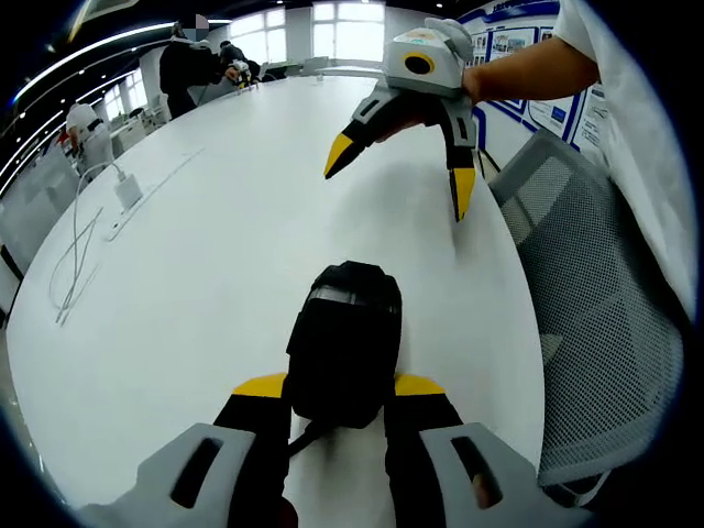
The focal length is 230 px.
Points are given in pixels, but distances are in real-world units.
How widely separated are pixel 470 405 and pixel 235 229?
28.7cm

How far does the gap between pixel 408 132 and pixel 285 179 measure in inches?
13.24

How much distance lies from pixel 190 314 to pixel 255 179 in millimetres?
216

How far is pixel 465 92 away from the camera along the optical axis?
17.1 centimetres

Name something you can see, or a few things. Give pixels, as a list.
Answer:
- white charger [127,188]

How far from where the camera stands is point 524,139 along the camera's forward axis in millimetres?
1483

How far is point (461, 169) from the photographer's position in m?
0.179

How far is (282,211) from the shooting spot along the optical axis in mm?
261

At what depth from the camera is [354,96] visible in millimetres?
732

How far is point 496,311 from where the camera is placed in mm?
190

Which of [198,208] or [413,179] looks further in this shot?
[413,179]

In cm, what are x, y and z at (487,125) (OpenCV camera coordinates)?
(176.7, -177.6, 211.7)

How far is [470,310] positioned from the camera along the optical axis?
19.1 cm

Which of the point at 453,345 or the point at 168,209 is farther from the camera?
the point at 168,209

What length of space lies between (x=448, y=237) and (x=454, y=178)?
8.0cm

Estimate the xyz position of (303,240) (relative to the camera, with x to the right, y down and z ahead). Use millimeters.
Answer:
(-45, -28, 233)

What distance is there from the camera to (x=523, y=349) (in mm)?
166

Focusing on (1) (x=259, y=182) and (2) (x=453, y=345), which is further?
(1) (x=259, y=182)
